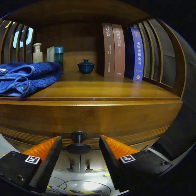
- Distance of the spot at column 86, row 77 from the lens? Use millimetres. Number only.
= 278
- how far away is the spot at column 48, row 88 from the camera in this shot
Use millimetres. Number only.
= 157
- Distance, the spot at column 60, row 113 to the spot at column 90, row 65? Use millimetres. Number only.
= 269
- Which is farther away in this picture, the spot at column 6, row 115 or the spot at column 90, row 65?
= spot at column 90, row 65
